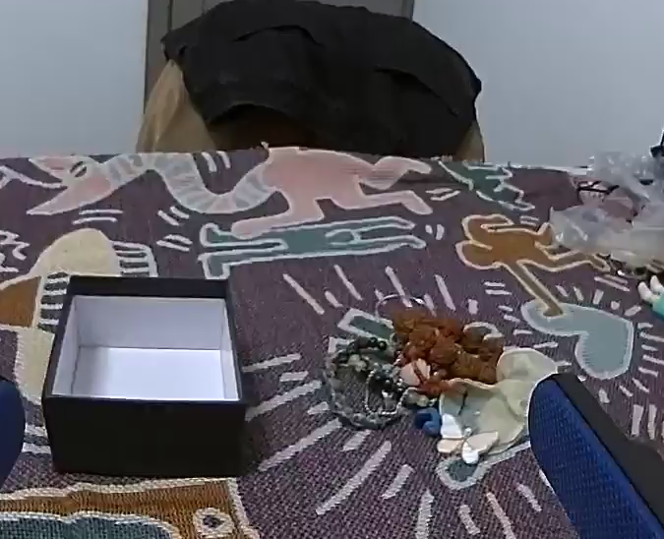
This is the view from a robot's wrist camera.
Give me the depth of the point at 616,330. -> 50.1 centimeters
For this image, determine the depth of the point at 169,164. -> 63.2 centimeters
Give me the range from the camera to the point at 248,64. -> 79.6 centimeters
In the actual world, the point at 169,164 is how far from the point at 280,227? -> 15.4 centimeters
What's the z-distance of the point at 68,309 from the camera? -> 34.5 centimeters
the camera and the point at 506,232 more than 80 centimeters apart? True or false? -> False
